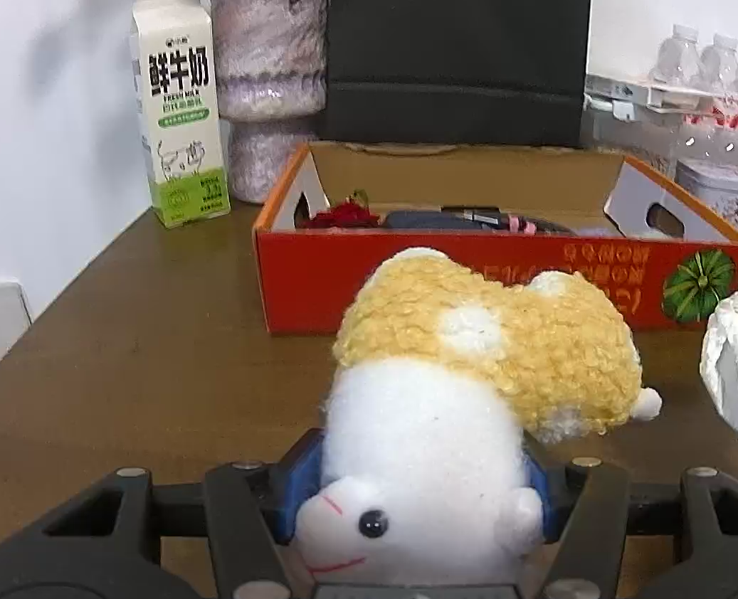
[request] Quick one: depth of the milk carton located at column 179, row 112? Round it.
[reply] 46 cm.
[request] Quick one: depth of the spot at pixel column 493, row 546? Round it.
[reply] 10 cm.
[request] Quick one: depth of the spot at pixel column 339, row 240? Round it.
[reply] 30 cm.
[request] Quick one: depth of the plush toy located at column 478, row 375? Round it.
[reply] 13 cm.
[request] Quick one: depth of the black paper bag located at column 457, row 27? Round it.
[reply] 46 cm.
[request] Quick one: depth of the spot at pixel column 654, row 429? Round it.
[reply] 25 cm.
